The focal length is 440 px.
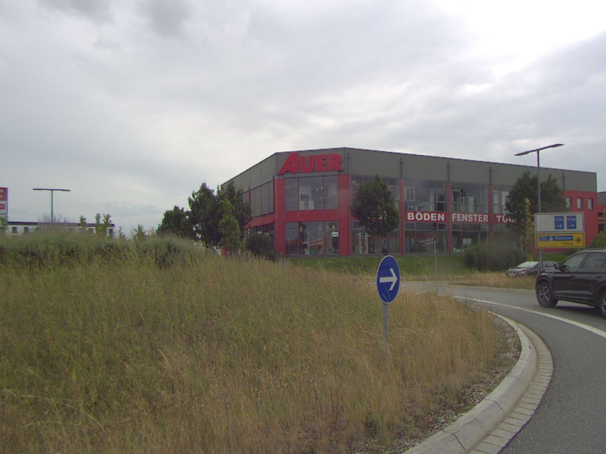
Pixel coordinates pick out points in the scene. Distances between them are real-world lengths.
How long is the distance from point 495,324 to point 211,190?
43.0m

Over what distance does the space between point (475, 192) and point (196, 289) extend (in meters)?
55.1

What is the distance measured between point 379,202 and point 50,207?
28772mm

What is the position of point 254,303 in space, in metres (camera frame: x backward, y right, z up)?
(-7.12, -0.79, -1.21)

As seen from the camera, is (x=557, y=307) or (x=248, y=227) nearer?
(x=557, y=307)

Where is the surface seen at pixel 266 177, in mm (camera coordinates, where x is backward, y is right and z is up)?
(-48645, -4109, 5308)

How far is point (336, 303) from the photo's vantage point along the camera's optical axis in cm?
901

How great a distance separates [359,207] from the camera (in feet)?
123

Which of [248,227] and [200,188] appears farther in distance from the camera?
[200,188]

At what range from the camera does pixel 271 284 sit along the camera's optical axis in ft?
29.8

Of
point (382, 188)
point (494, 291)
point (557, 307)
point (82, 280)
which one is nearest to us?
point (82, 280)

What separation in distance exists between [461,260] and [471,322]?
37.1 meters

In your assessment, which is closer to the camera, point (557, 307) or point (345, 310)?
point (345, 310)

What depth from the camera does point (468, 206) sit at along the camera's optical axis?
53.0 m

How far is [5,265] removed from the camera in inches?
306

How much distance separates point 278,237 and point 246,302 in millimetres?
39402

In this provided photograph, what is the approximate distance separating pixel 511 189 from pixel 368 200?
2043 centimetres

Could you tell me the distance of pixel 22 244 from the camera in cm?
822

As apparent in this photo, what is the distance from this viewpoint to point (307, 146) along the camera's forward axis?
45747 mm

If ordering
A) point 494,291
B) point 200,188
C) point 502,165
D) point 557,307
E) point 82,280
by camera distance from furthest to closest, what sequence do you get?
1. point 502,165
2. point 200,188
3. point 494,291
4. point 557,307
5. point 82,280

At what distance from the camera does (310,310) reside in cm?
764

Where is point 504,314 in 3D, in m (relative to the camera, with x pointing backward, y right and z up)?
(-9.44, 4.33, -1.83)

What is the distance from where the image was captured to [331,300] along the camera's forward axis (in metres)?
8.86
